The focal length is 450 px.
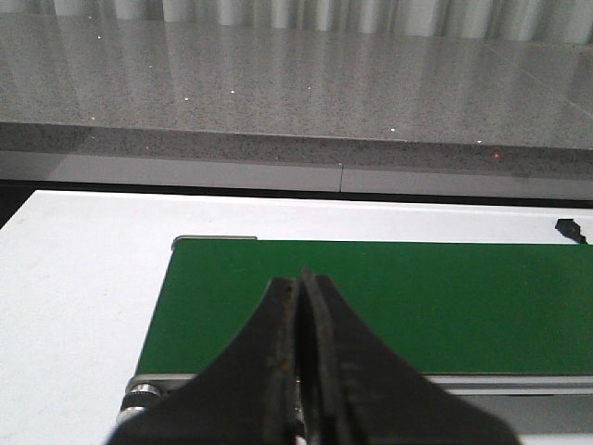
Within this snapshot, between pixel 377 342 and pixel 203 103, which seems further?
pixel 203 103

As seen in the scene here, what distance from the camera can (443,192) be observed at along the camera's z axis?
638 millimetres

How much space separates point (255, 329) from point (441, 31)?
46.74 inches

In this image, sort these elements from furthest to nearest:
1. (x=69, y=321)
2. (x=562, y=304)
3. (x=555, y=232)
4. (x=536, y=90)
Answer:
1. (x=536, y=90)
2. (x=555, y=232)
3. (x=69, y=321)
4. (x=562, y=304)

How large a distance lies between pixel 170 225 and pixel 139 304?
0.443 feet

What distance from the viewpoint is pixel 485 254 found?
1.446ft

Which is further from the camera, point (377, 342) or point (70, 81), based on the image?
point (70, 81)

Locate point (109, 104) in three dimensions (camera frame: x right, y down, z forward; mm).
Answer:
(-263, -137, 642)

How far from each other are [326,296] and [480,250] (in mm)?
380

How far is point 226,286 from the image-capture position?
386mm

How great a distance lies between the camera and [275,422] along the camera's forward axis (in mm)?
61

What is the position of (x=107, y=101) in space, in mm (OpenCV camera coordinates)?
(-270, -142, 649)

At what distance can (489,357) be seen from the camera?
336mm

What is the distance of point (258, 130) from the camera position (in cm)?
59.0

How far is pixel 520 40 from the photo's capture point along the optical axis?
1.13m

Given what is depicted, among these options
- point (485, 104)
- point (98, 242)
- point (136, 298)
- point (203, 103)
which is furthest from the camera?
point (485, 104)

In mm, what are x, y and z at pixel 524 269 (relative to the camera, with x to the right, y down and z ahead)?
(210, 62, 423)

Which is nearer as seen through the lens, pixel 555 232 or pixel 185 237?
pixel 185 237

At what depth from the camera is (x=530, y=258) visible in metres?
0.44

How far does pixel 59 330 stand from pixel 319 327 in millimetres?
410

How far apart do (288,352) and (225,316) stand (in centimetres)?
28.7

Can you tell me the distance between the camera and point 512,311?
1.240 ft

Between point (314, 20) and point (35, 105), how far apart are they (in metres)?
0.71
